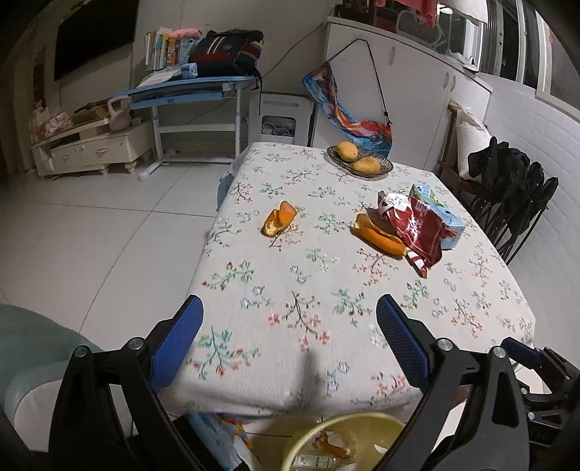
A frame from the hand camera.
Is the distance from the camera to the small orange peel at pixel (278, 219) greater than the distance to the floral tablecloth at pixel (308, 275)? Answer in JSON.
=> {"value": true}
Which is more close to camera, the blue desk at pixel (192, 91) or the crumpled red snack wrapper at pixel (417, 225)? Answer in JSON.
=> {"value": "crumpled red snack wrapper"}
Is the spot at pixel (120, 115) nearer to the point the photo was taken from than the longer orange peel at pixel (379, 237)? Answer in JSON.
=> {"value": false}
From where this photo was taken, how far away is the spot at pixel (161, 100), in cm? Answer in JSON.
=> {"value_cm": 84.4}
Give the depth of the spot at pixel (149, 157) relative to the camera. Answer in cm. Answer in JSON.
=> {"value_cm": 133.1}
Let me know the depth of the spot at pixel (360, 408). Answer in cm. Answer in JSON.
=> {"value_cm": 13.7}
